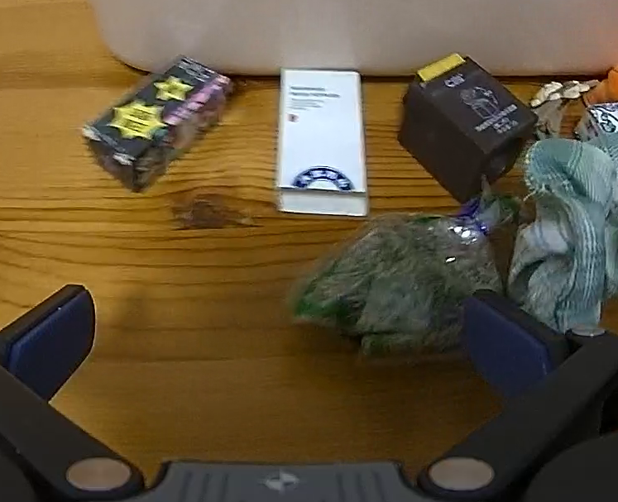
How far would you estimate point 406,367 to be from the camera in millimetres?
200

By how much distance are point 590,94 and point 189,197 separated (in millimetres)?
187

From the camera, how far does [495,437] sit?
0.073m

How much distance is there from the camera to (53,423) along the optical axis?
7.3cm

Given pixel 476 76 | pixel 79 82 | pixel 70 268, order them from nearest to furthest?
pixel 70 268 → pixel 476 76 → pixel 79 82

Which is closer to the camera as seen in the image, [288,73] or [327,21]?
[327,21]

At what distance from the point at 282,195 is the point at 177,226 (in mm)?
39

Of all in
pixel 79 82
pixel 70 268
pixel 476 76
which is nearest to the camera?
pixel 70 268

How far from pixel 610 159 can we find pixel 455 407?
0.093m

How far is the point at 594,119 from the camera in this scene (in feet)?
0.783

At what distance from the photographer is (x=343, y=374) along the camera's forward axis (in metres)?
0.198

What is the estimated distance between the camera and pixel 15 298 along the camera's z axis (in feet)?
0.649

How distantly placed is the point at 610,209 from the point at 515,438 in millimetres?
137

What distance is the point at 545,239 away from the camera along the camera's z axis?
0.162 metres

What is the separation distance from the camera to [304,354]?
0.200 metres

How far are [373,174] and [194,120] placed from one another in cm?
7.2

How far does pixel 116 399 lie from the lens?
185 mm

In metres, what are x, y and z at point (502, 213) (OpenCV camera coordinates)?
(0.071, -0.012, 0.221)

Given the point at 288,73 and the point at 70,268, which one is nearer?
the point at 70,268

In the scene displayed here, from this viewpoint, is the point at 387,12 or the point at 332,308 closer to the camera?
the point at 332,308

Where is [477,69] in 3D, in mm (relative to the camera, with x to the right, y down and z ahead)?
(67, -70, 230)

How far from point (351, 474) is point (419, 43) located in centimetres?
20.6

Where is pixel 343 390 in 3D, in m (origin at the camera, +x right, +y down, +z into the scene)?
(0.011, 0.045, 0.195)
